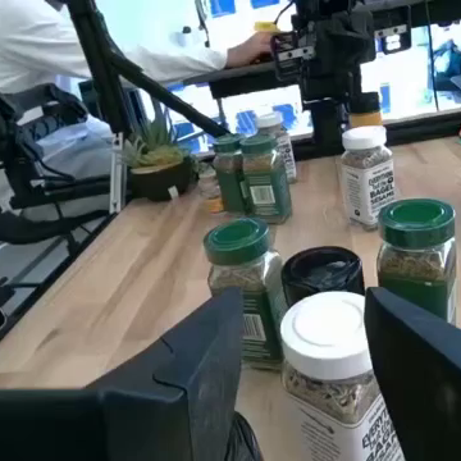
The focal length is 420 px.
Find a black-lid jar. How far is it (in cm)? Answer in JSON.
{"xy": [322, 274], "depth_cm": 22.2}
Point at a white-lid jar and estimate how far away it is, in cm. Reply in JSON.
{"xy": [334, 365], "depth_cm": 16.2}
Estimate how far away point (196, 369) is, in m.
0.06
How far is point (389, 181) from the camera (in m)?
0.45
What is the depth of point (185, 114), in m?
0.72
